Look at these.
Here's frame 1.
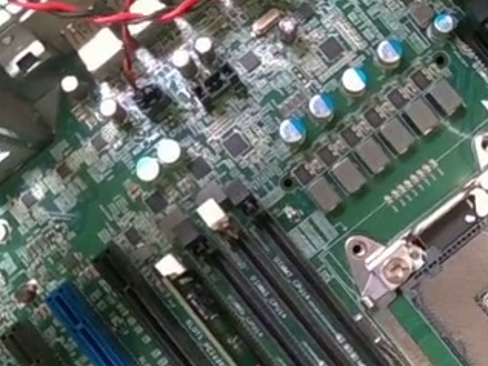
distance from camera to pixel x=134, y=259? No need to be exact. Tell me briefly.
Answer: 0.21 metres from the camera.
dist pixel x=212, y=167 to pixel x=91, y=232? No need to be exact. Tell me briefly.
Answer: About 0.05 metres apart.
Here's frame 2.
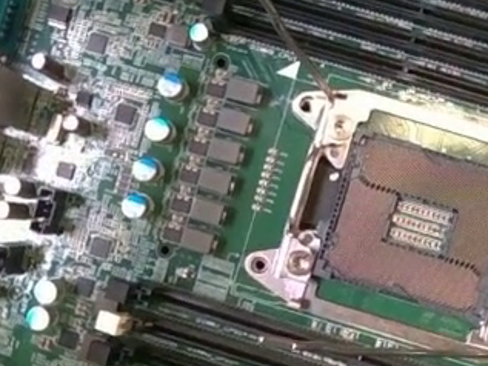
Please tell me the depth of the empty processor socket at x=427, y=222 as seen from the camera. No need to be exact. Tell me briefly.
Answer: The camera is 0.20 metres from the empty processor socket at x=427, y=222.
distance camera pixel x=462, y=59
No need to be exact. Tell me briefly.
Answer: Close to 0.20 metres.
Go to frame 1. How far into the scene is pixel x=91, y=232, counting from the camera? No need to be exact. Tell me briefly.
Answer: Somewhere near 0.21 metres.
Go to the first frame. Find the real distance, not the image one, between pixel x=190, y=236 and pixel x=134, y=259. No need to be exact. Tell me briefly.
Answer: Around 0.03 metres, point to point.
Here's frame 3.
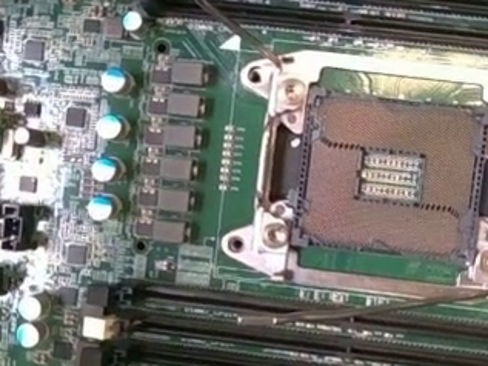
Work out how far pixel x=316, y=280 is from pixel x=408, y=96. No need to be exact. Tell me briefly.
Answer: 0.07 metres
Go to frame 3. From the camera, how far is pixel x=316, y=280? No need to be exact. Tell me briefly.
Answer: It's about 0.20 metres away.
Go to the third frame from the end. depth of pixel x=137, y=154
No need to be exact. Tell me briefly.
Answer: Roughly 0.21 metres from the viewpoint.
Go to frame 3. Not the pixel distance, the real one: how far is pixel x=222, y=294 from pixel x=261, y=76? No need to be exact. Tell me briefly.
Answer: 0.07 metres or so.
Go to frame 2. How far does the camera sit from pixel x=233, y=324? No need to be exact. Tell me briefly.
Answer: About 0.20 metres.
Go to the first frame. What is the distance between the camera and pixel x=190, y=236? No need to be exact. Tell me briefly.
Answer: Around 0.19 metres.
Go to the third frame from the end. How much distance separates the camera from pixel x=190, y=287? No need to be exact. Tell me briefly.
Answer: That's 0.20 metres.
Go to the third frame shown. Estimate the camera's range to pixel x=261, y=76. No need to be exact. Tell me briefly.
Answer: 0.20 metres from the camera.
